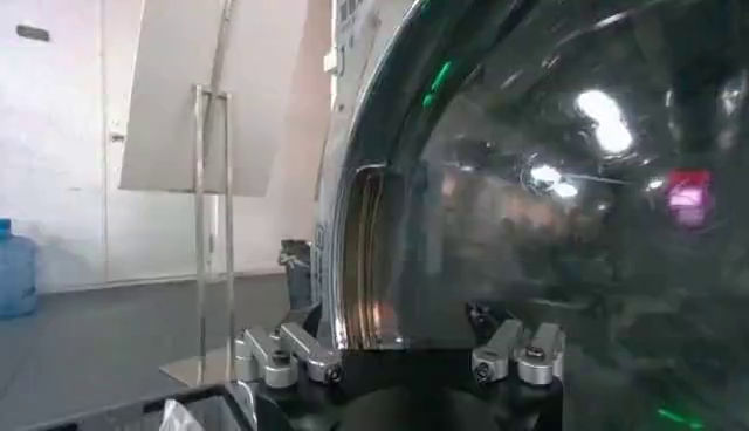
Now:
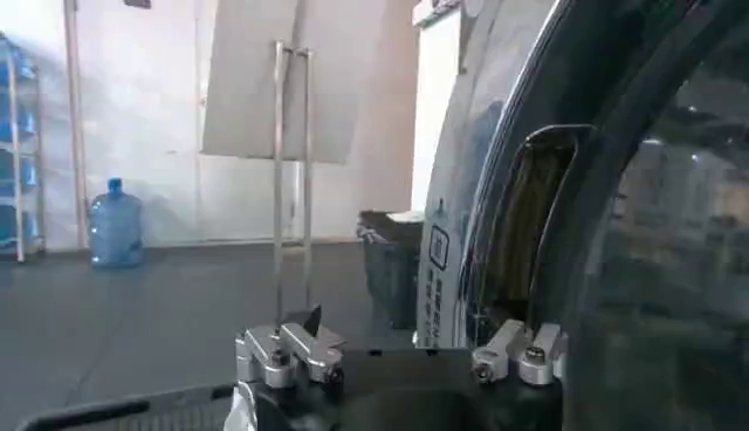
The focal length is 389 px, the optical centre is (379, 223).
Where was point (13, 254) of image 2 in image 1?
out of view
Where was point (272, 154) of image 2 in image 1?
[193, 187]
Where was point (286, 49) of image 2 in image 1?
[205, 92]
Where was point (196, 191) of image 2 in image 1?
[102, 229]
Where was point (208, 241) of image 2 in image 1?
[117, 282]
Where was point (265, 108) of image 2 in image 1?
[185, 145]
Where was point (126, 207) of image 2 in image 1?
[18, 250]
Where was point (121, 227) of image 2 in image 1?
[10, 272]
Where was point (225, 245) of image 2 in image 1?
[136, 285]
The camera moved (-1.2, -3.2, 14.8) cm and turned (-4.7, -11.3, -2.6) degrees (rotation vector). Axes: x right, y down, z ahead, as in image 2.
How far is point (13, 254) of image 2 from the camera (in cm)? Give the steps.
Same point in image 1: out of view, so can't triangulate
Estimated depth ≈ 237.0 cm
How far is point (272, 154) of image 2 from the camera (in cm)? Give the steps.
Same point in image 1: (193, 187)
Lens distortion: small
Corrected for the turn = (193, 187) rotated by (4.7, 11.3, 2.6) degrees = (281, 152)
Parallax in x = 281 − 272 = 9 px, too small to triangulate
Estimated depth ≈ 128.5 cm
